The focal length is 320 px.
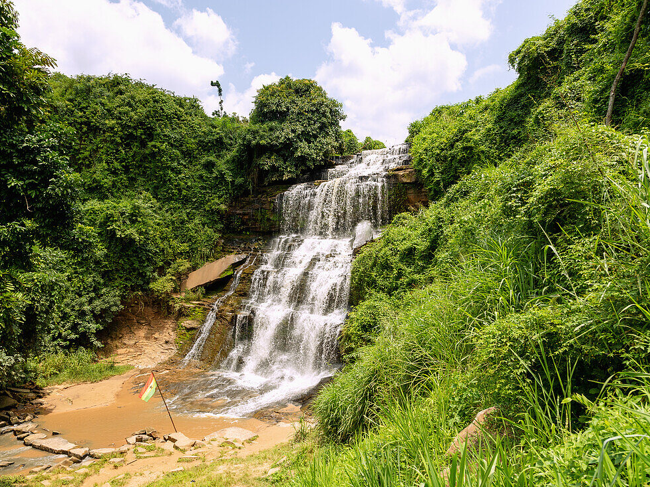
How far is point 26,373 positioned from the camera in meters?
9.24

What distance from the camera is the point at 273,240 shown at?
15.9 m

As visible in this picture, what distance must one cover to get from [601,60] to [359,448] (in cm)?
788

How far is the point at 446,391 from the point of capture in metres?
2.98

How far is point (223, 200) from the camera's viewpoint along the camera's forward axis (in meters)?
17.6

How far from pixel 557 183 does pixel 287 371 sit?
377 inches

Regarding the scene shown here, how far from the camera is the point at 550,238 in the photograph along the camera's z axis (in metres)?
3.17

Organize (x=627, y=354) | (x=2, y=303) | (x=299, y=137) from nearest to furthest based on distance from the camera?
(x=627, y=354), (x=2, y=303), (x=299, y=137)

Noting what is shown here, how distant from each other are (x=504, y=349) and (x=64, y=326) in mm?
14535

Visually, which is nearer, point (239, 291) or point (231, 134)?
point (239, 291)

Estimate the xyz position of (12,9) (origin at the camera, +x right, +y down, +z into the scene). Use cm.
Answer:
(-473, -354, 463)

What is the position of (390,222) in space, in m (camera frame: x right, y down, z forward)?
(2.79, -0.90, 13.68)

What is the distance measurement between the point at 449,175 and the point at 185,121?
16068 millimetres

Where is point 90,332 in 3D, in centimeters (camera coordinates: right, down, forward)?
(-912, 346, 1202)

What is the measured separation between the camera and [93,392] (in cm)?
983

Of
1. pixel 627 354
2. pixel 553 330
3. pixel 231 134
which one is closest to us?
pixel 627 354

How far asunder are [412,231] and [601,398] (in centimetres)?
725

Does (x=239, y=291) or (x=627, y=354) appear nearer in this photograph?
(x=627, y=354)

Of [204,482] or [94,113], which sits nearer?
[204,482]

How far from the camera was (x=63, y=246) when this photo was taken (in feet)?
17.9

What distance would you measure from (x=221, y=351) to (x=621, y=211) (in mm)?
11841

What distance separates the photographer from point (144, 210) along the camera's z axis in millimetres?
14687

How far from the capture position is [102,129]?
1697cm
